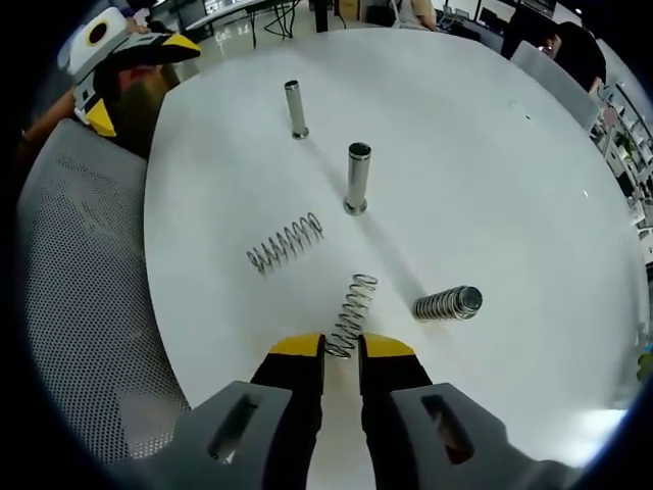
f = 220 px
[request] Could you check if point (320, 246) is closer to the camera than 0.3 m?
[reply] yep
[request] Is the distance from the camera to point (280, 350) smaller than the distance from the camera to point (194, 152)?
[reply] yep
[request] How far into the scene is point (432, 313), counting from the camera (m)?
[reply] 0.103
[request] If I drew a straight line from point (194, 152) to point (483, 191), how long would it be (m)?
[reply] 0.300
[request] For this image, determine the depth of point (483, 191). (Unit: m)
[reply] 0.160
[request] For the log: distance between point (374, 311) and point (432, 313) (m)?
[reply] 0.037
